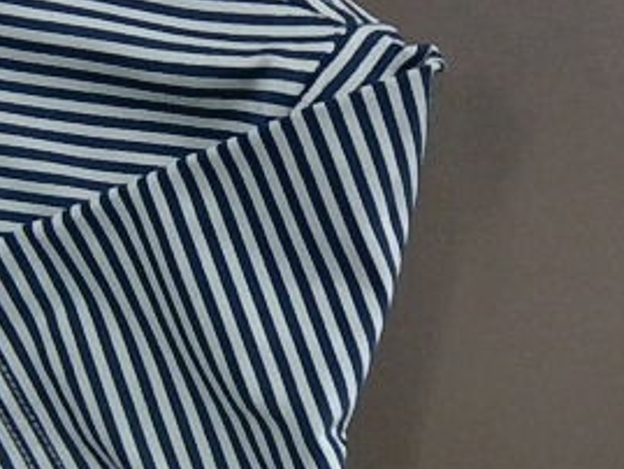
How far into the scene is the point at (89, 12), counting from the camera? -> 308 mm
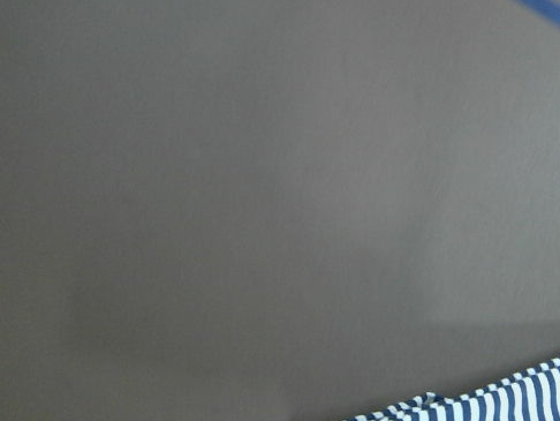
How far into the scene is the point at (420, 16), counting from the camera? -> 249 mm
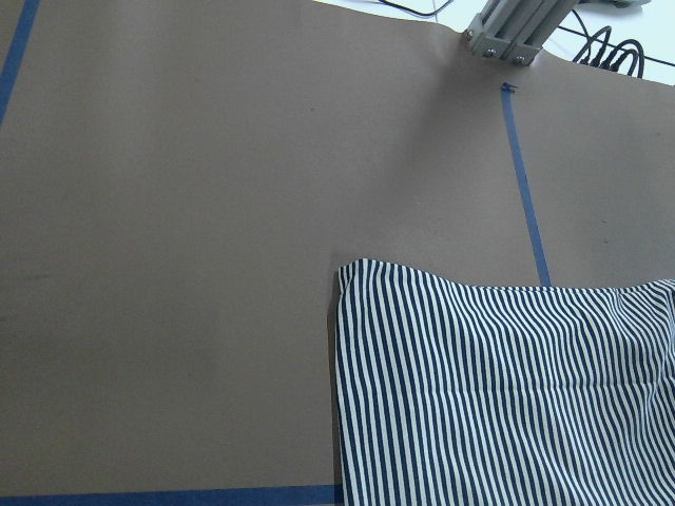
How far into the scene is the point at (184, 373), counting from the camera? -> 283 mm
